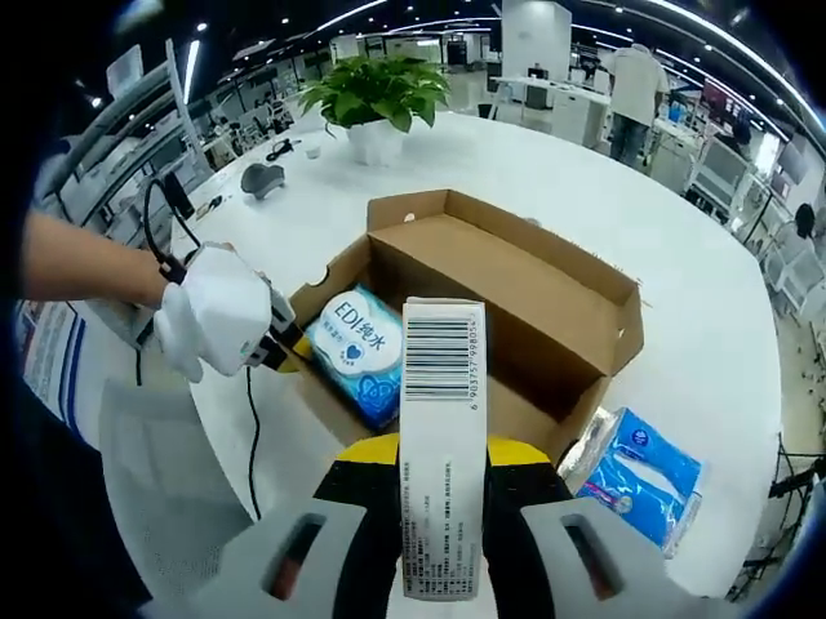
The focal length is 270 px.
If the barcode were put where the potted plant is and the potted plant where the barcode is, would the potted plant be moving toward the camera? yes
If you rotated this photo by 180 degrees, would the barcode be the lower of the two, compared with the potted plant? no
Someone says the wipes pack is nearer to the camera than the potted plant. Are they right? yes
